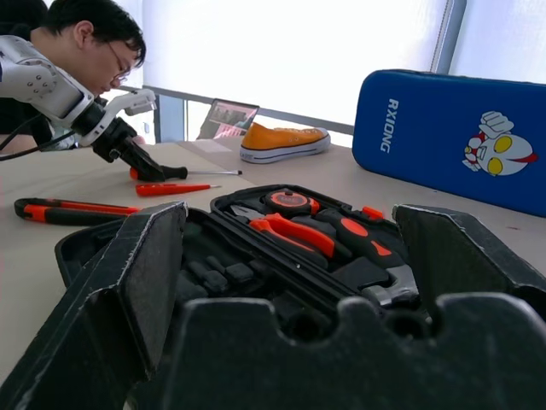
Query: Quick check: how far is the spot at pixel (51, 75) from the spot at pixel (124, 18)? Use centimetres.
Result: 61.5
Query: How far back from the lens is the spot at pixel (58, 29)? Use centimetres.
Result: 81.5
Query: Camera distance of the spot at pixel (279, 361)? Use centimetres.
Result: 4.2
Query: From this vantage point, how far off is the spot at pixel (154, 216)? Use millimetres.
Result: 79
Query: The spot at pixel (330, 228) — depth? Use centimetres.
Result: 36.6
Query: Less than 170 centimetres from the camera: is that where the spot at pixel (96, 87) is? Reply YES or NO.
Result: YES
